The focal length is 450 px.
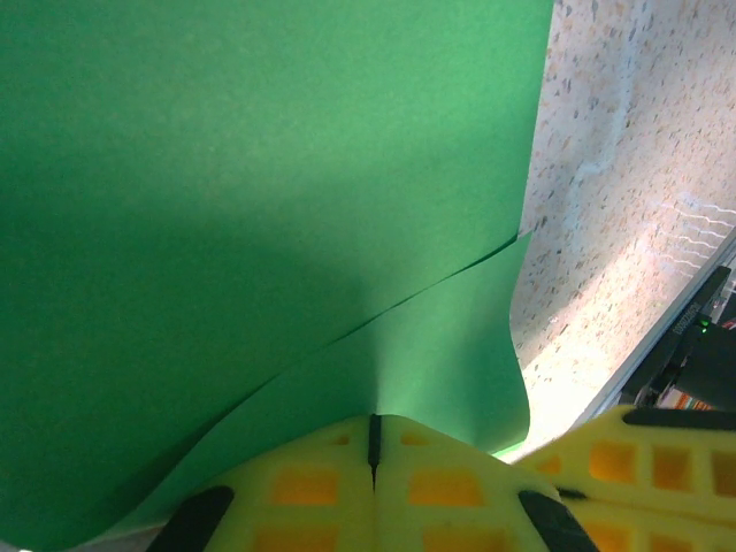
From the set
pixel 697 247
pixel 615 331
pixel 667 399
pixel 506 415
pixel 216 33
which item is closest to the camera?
pixel 216 33

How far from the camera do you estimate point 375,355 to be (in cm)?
8.5

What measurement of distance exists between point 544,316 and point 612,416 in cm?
3.8

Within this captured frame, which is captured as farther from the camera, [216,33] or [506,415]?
[506,415]

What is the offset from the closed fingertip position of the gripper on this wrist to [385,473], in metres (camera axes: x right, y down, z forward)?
(0.001, -0.005, -0.026)

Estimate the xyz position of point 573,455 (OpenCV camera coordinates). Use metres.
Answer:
(0.051, 0.045, 0.110)

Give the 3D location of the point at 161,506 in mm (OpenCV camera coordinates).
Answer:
(-28, 32, 61)

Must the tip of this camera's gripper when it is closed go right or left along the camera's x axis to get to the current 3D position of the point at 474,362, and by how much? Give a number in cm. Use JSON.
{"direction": "right", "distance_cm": 2.6}

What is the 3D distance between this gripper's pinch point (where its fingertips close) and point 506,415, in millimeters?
61

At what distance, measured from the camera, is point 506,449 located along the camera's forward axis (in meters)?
0.143

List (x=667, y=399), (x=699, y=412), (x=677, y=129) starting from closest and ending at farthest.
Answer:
(x=699, y=412), (x=677, y=129), (x=667, y=399)

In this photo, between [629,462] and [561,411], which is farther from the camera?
[561,411]

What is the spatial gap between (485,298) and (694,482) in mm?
59

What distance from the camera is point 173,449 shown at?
0.062 m

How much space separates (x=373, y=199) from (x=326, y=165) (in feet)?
0.036

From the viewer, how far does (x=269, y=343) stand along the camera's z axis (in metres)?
0.066

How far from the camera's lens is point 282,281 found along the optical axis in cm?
6.3

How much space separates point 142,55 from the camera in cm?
4.2

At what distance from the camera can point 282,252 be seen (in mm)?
61

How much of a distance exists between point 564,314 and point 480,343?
0.059 meters

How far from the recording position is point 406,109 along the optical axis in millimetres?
66

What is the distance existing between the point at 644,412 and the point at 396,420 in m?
0.069

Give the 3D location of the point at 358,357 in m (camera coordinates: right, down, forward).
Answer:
(-0.002, 0.015, 0.081)

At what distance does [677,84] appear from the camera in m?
0.141

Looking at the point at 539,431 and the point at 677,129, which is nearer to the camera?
the point at 677,129

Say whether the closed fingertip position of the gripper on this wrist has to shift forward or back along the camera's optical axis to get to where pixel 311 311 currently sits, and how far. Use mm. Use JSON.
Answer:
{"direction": "back", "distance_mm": 24}

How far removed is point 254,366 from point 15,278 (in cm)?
3.2
